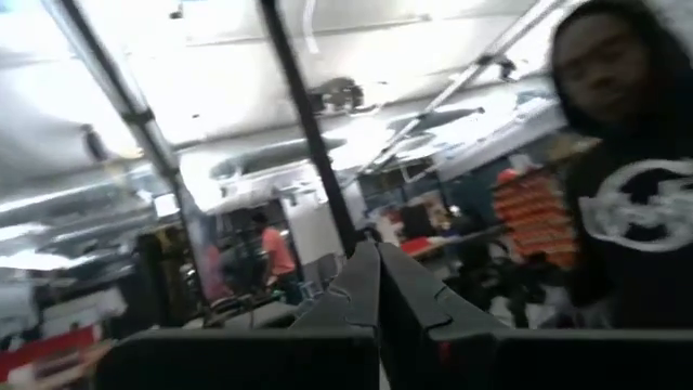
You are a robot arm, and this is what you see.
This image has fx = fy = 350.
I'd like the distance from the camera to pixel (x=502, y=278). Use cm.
81.7 cm
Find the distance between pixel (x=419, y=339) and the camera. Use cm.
6.4 cm
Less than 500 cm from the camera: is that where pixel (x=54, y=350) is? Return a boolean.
True
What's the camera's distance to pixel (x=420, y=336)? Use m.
0.064 m
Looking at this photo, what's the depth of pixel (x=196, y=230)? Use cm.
128.0 cm
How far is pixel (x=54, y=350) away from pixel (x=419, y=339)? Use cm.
296.9 cm
